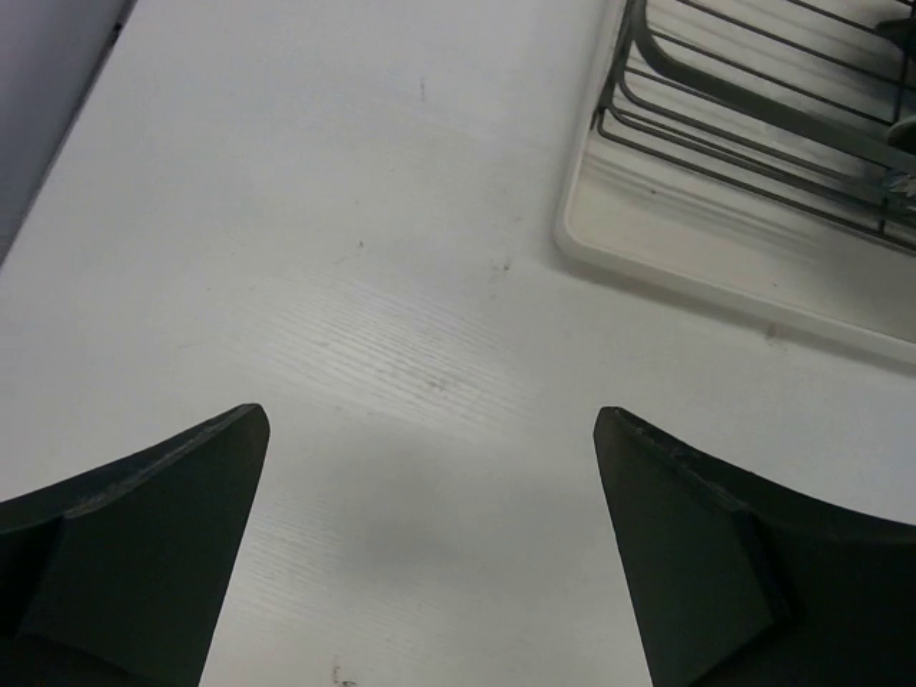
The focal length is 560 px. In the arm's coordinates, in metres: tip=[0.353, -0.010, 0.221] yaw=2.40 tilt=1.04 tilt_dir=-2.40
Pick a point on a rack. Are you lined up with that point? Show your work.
Rack: at (783, 85)
Going straight down, the gripper lands at: (398, 427)
Error right in the picture ~ 0.255 m
Error up in the picture ~ 0.229 m
Picture right, in the arm's axes = (cos(yaw), sin(yaw)) = (cos(2.40), sin(2.40)) = (-0.737, 0.675)
Picture up, in the arm's axes = (-sin(yaw), cos(yaw)) = (-0.675, -0.737)
Move = error right * picture right + error up * picture up = 0.255 * (-0.737, 0.675) + 0.229 * (-0.675, -0.737) = (-0.343, 0.003) m
Goal = tip + move = (0.353, -0.010) + (-0.343, 0.003) = (0.010, -0.007) m
Length of the move = sqrt((-0.343)**2 + 0.003**2) = 0.343 m
Lined up (within 0.02 m)? 0.343 >= 0.02, so no
